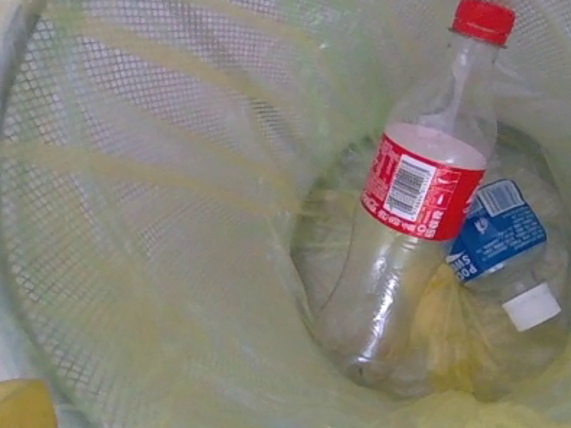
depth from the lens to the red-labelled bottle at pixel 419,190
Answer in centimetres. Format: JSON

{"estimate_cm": 30.1}

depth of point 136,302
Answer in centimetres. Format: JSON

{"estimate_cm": 23.8}

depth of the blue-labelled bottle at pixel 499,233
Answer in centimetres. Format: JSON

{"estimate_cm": 33.9}

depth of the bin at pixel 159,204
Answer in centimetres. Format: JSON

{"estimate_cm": 27.6}

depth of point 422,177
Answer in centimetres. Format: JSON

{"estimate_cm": 29.8}

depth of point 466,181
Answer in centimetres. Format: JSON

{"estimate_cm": 29.9}

